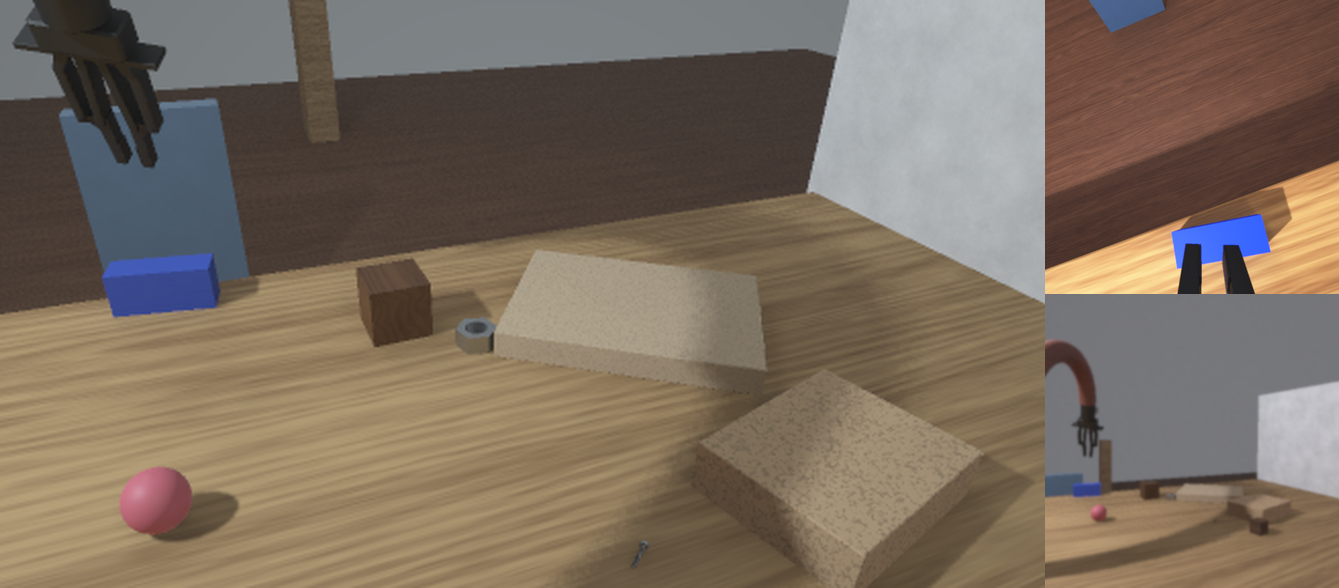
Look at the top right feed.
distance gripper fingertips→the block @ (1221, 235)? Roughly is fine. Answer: 4 inches.
